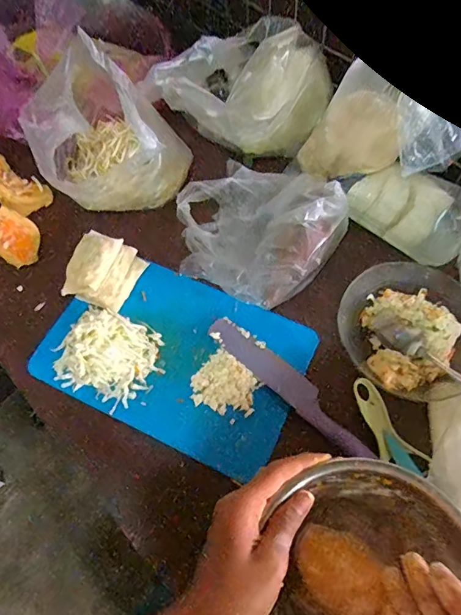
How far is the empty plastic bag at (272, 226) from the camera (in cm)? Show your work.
Edges: (176, 214), (348, 214)
Actual span: about 20.9 cm
Apparent span = 348 - 176 = 172 px
Focal length: about 450 px
Distance from the camera = focal length * actual span / apparent span = 450 * 20.9 / 172 = 54.7 cm
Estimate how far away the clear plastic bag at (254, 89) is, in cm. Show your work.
Edges: (139, 86), (332, 86)
Actual span: about 25.3 cm
Apparent span = 332 - 139 = 193 px
Distance from the camera = focal length * actual span / apparent span = 450 * 25.3 / 193 = 59.0 cm
